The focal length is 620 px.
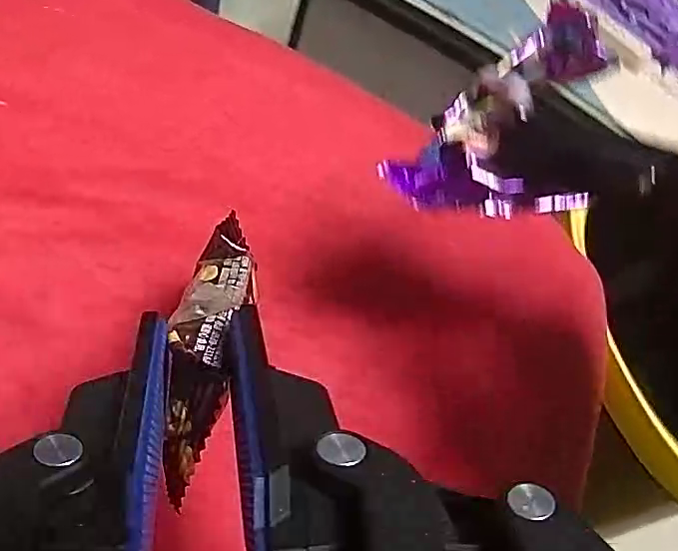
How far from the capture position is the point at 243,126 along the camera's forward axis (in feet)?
0.801

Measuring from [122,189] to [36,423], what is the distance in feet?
0.308

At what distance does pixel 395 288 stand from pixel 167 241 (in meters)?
0.081

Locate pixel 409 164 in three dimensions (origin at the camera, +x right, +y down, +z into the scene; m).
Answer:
(0.019, -0.028, 0.159)

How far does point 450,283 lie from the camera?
0.227m

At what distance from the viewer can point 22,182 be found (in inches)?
7.64

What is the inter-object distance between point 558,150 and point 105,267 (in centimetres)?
13.8

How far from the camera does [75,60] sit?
0.779ft

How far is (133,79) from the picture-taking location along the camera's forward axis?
0.241m

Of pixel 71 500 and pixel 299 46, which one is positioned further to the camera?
pixel 299 46

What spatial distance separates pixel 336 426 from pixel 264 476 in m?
0.017

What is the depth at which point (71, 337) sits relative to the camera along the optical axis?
0.547 feet

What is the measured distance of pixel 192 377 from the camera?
11.6cm

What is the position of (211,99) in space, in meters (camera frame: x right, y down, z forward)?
(-0.053, -0.074, 0.248)

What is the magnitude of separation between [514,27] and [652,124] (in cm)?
23.3

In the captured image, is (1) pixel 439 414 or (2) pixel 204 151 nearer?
(1) pixel 439 414

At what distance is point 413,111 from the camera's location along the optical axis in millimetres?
855

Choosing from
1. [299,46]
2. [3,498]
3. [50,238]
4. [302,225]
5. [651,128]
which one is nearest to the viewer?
[3,498]

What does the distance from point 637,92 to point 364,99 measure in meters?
0.673

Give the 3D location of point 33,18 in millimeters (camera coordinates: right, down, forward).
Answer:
(-141, -121, 245)

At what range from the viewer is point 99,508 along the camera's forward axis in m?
0.071

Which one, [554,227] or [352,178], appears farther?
[554,227]

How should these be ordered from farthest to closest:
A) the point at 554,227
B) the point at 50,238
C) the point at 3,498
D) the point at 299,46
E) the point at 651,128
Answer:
the point at 299,46 → the point at 651,128 → the point at 554,227 → the point at 50,238 → the point at 3,498
